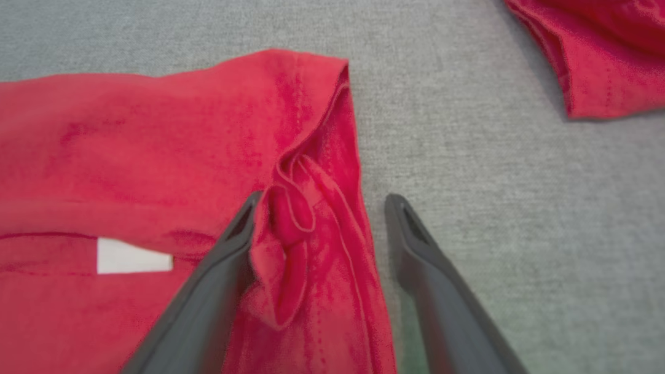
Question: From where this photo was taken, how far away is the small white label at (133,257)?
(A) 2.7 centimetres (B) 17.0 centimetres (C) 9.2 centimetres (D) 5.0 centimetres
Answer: C

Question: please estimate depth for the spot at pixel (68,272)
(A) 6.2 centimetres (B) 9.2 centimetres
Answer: B

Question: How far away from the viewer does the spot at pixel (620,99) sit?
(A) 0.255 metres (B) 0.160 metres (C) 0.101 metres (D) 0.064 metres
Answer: C

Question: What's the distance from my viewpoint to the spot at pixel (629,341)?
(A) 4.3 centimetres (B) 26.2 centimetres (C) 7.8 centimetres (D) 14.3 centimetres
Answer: C

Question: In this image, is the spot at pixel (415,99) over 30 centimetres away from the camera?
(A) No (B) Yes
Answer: A

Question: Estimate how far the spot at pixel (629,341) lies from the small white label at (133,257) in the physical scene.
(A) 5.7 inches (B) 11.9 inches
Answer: A

